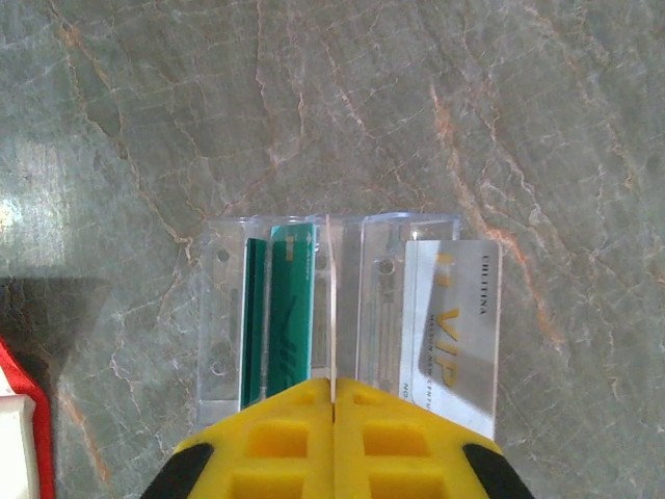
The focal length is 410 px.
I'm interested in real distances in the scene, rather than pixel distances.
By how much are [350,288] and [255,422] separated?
0.328 feet

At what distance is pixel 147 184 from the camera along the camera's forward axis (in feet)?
0.716

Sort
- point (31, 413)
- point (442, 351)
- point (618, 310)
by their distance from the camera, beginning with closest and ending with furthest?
point (442, 351)
point (31, 413)
point (618, 310)

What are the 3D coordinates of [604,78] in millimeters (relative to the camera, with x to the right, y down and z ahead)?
(172, -108, 258)

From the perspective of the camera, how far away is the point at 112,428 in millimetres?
215

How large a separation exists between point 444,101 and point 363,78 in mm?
51

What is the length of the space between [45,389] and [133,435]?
51 mm

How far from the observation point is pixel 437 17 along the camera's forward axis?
24.2 cm

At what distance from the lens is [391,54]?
0.781 ft

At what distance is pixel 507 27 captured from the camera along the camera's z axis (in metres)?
0.249

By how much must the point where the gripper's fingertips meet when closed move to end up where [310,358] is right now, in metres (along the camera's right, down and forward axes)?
(-0.011, 0.008, 0.064)

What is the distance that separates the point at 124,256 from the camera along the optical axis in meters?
0.217

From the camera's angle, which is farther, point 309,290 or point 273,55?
point 273,55

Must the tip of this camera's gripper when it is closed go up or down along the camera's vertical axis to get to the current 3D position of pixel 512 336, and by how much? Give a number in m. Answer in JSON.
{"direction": "down", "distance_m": 0.020}

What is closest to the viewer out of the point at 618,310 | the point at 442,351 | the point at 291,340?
the point at 442,351

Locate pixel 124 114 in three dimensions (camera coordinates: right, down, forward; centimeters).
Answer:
(-11.4, -7.1, 21.7)

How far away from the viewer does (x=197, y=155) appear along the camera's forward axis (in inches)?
8.75

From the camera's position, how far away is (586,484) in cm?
25.6

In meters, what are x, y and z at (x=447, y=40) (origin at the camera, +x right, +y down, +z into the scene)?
(0.067, -0.124, 0.243)

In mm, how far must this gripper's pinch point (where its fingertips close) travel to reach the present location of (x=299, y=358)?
72

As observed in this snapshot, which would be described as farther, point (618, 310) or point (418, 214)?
point (618, 310)

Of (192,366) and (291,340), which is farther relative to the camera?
(192,366)

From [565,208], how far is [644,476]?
18.2cm

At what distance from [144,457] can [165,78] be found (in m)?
0.206

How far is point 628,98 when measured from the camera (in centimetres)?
26.1

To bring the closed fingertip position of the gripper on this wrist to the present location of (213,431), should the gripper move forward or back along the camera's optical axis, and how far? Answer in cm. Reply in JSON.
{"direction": "back", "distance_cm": 2.6}

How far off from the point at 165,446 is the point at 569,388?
244 mm
